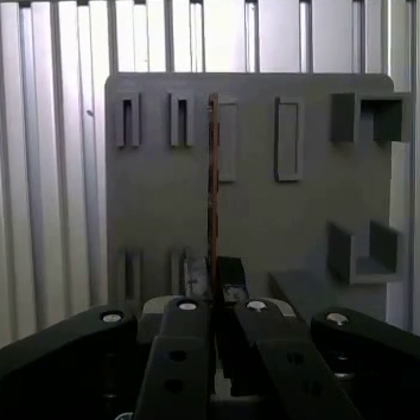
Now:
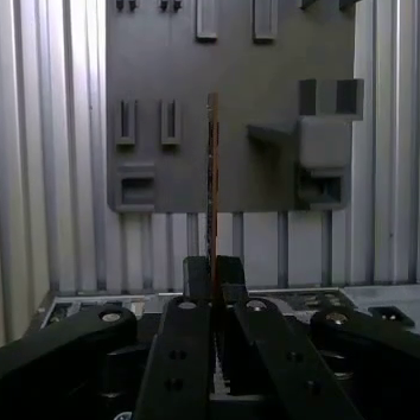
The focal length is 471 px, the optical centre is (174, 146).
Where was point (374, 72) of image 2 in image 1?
[412, 207]
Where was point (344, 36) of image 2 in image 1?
[379, 170]
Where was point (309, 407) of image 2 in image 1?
on the gripper
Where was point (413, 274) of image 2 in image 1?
out of view
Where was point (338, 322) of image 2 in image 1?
on the gripper
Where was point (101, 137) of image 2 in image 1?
[102, 287]
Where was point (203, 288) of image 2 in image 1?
on the gripper
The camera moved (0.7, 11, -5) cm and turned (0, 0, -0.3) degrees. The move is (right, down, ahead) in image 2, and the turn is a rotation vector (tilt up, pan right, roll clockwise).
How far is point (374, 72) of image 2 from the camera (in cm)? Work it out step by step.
Same point in image 1: (412, 207)
Lens distortion: small
With the camera's turn undone = (412, 207) rotated by (0, 0, 0.3) degrees = (412, 208)
Parallax in y = 208 - 72 = 136 px
Pixels from centre = 208 - 146 = 62 px
Depth = (focal length * move down - pixels from centre * move ahead) / parallax = (471 * 11 - 62 * (-5)) / 136 = (5181 - (-310)) / 136 = 5491 / 136 = 40.4 cm
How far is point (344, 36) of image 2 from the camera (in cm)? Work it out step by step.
Same point in image 1: (379, 170)
Lens distortion: small
With the camera's turn undone = (379, 170) rotated by (0, 0, 0.3) degrees = (379, 171)
Parallax in y = 171 - 36 = 135 px
Pixels from centre = 171 - 146 = 25 px
Depth = (focal length * move down - pixels from centre * move ahead) / parallax = (471 * 11 - 25 * (-5)) / 135 = (5181 - (-125)) / 135 = 5306 / 135 = 39.3 cm
